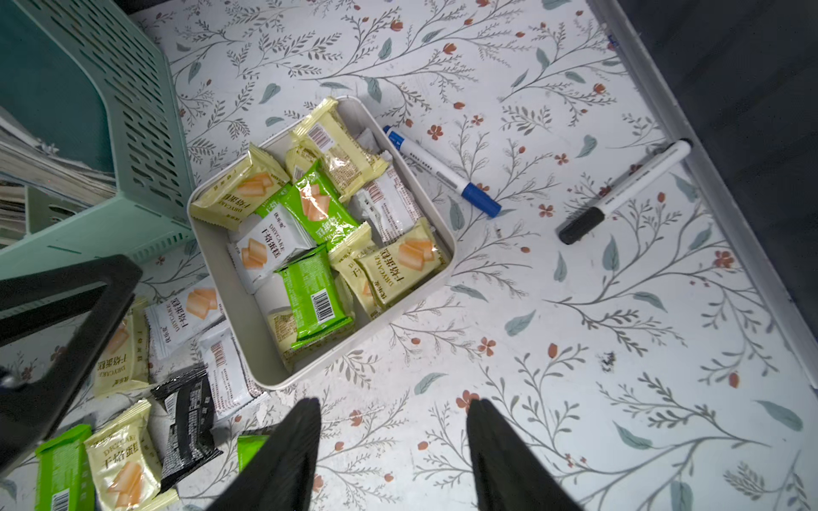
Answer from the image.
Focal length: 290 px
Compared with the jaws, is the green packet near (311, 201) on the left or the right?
Left.
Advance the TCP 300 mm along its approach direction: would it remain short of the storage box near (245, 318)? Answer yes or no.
No.
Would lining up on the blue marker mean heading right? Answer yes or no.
Yes.
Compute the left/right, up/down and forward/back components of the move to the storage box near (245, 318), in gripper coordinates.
Left: 134 mm, down: 74 mm, forward: 137 mm.
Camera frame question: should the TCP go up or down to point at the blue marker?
Up.
